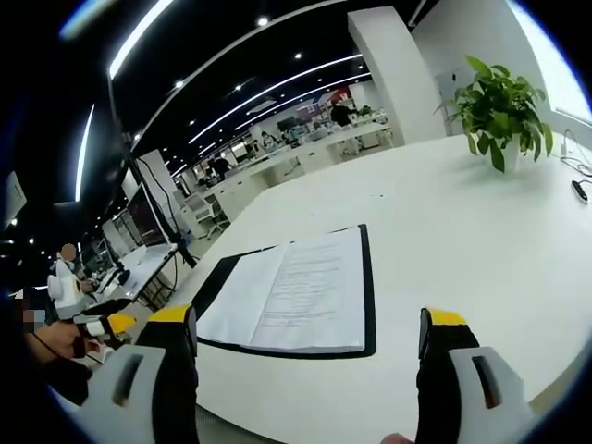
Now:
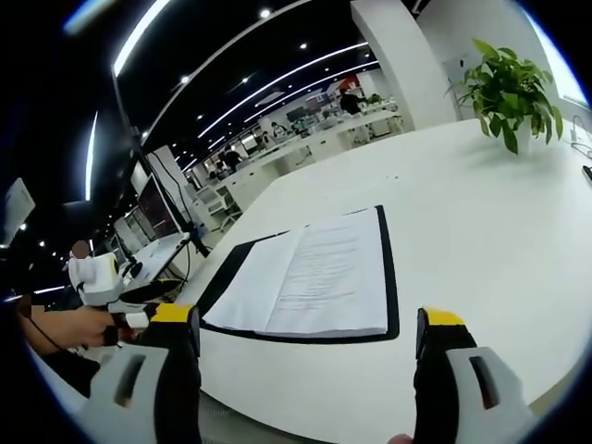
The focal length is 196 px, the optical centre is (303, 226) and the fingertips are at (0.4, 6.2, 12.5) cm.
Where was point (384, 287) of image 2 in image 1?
[363, 306]
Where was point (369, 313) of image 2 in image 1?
[347, 331]
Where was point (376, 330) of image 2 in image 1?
[353, 348]
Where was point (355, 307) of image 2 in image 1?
[334, 326]
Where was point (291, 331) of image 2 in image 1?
[274, 346]
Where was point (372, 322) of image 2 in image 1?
[350, 340]
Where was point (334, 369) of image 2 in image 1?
[314, 383]
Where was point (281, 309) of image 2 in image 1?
[265, 325]
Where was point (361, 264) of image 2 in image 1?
[342, 283]
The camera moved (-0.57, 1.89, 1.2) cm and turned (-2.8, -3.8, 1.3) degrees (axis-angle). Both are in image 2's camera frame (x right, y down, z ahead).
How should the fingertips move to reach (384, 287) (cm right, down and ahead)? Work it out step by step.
Same point in image 1: (363, 306)
Lens distortion: small
Corrected for the turn = (363, 306) rotated by (2.8, 3.8, -1.3) degrees = (378, 295)
Parallax in y = 295 − 287 = 8 px, too small to triangulate
Depth ≈ 25.2 cm
Right of the camera ≈ 11.4 cm
Down from the camera ≈ 8.7 cm
From the fingertips = (right, down, depth) − fingertips = (11.4, 8.7, 25.2) − (0.4, 6.2, 12.5) = (11.0, 2.5, 12.7) cm
Is that point where the fingertips would close? no
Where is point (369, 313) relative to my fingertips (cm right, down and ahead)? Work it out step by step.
Same point in image 1: (347, 331)
Lens distortion: too large to triangulate
Depth ≈ 22.7 cm
Right of the camera ≈ 8.6 cm
Down from the camera ≈ 11.3 cm
From the fingertips = (right, down, depth) − fingertips = (8.6, 11.3, 22.7) − (0.4, 6.2, 12.5) = (8.2, 5.1, 10.2) cm
Is that point where the fingertips would close? no
